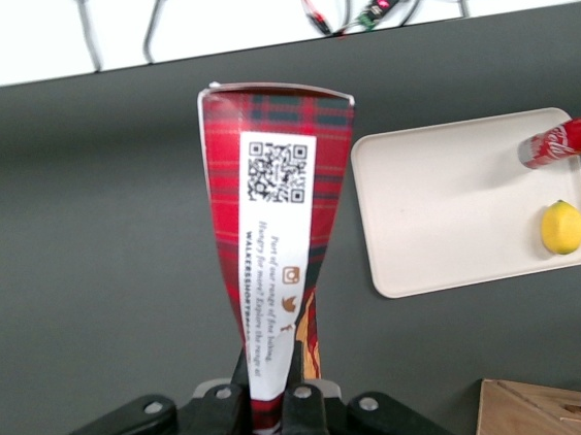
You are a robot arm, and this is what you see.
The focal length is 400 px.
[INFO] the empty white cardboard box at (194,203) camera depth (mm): not found
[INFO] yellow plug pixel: no yellow plug in this image
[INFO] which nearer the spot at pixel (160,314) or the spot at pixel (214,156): spot at pixel (214,156)
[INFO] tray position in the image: (451,204)
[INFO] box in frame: yep
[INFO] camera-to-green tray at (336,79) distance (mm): not in the image
